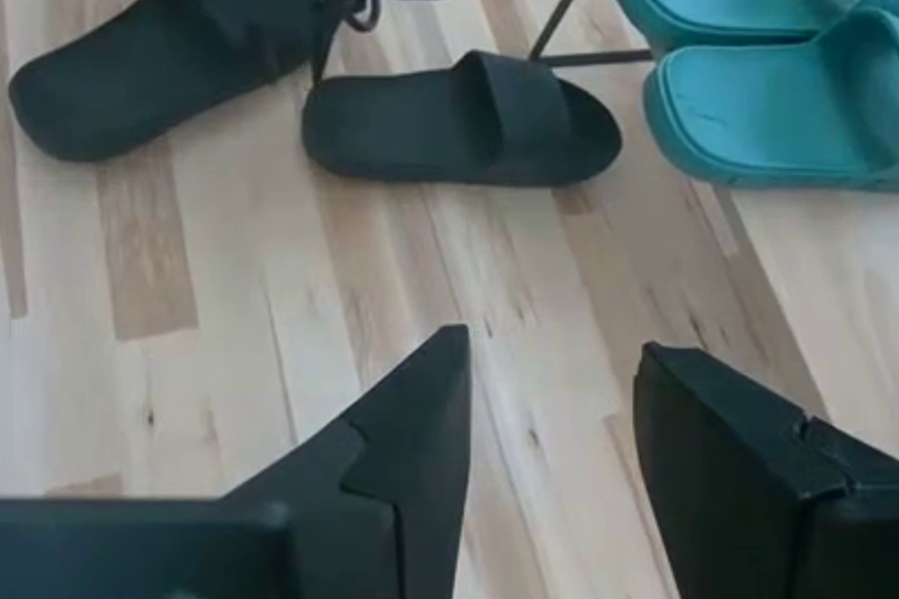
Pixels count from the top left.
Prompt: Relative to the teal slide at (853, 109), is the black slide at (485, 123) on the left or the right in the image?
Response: left

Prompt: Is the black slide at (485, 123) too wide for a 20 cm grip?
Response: no

